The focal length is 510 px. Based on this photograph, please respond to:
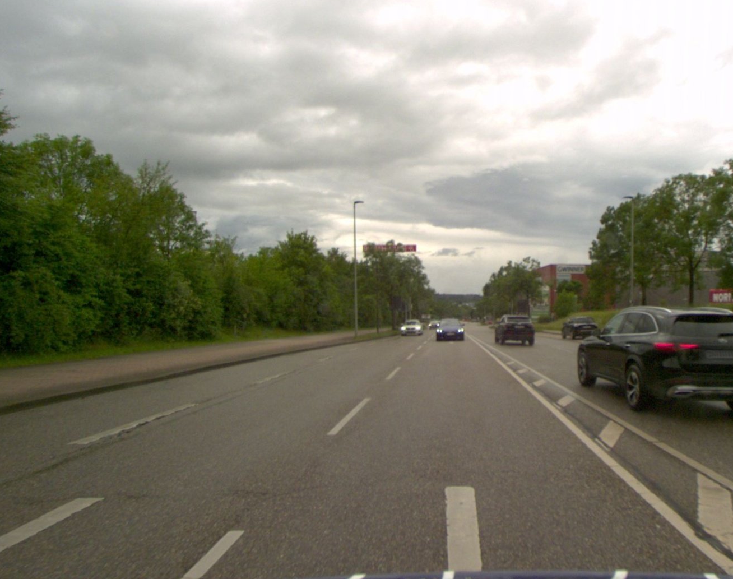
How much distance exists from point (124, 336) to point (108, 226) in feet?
18.0

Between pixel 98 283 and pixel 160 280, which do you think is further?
pixel 160 280

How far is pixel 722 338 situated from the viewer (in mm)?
5493

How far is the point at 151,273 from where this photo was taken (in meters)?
27.2

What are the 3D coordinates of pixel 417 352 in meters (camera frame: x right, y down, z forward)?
(2.41, 2.81, 22.28)

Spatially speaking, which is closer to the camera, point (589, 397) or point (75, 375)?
point (589, 397)

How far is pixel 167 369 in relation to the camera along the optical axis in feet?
56.1

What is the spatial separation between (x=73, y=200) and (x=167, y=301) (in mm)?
5808

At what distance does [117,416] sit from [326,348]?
18.1 metres

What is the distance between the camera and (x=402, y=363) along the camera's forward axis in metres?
17.8

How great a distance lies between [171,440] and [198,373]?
8.99m

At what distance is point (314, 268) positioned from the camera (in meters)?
52.1

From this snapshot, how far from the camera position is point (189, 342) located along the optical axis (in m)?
29.4

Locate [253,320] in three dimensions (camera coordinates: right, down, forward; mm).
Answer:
(-7527, 2296, 37675)

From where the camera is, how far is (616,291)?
46.4 metres

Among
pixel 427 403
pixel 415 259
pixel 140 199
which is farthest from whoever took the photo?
pixel 415 259

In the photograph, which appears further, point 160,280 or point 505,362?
point 160,280

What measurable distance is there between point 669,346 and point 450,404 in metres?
4.17

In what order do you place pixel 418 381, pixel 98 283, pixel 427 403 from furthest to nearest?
pixel 98 283 → pixel 418 381 → pixel 427 403

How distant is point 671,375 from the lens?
5.90 m

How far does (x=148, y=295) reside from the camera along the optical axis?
2740cm

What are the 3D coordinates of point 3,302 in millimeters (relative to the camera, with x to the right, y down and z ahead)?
(-11600, 513, 19001)

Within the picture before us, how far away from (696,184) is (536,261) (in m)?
24.9
